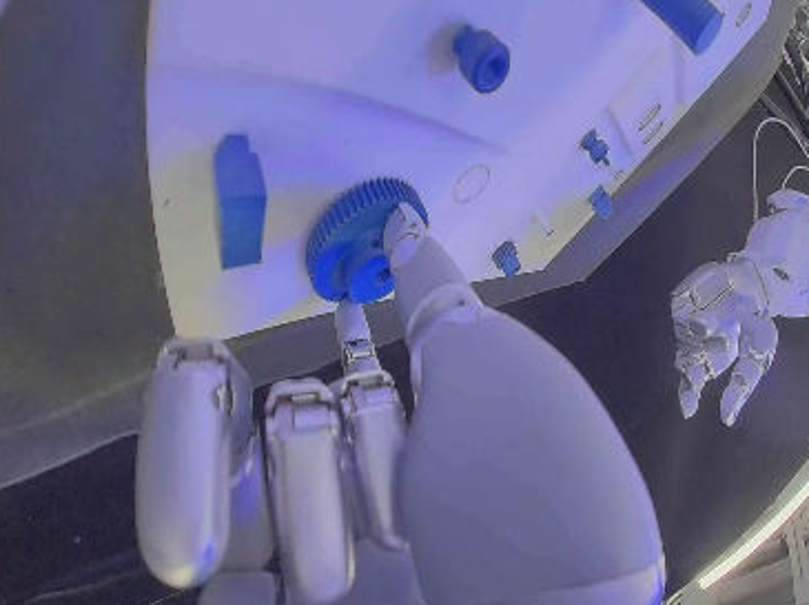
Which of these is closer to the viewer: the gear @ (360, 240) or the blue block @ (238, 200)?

The blue block.

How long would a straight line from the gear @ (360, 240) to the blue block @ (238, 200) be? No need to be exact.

0.06 metres.

